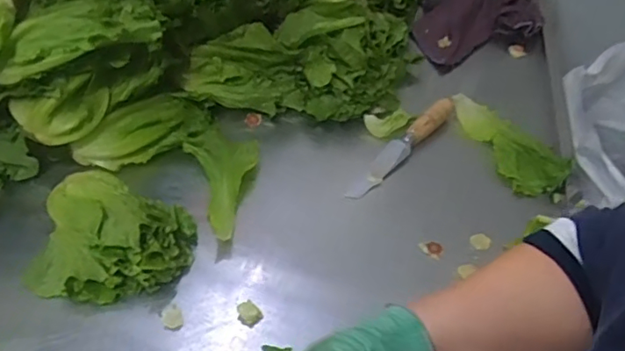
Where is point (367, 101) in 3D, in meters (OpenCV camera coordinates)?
(0.074, -0.100, 0.752)

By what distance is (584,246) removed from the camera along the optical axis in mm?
391

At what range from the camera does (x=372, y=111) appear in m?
0.788

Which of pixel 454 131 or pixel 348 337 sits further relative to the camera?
pixel 454 131

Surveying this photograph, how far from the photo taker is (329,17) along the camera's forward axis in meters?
0.796

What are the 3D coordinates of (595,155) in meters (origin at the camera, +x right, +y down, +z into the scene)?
(0.389, -0.027, 0.768)

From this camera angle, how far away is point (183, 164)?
0.686 m

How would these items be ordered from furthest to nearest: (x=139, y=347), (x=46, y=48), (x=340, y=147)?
(x=340, y=147), (x=46, y=48), (x=139, y=347)

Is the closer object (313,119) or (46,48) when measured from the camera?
(46,48)

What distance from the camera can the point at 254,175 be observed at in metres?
0.679

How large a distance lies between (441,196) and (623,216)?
0.285 m

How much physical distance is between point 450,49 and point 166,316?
61.8 centimetres

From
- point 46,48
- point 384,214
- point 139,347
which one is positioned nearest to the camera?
point 139,347

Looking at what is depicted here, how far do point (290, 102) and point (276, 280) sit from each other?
279mm

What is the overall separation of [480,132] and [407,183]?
0.491ft

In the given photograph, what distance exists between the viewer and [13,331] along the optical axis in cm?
51.8

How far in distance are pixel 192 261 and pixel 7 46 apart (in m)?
0.282

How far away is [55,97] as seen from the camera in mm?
582

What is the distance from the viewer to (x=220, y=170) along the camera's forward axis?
2.196 ft

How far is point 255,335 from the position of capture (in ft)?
1.741

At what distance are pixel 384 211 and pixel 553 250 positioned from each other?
0.269 meters

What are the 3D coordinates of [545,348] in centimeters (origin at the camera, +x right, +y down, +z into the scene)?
(15.6, 11.6, 37.5)
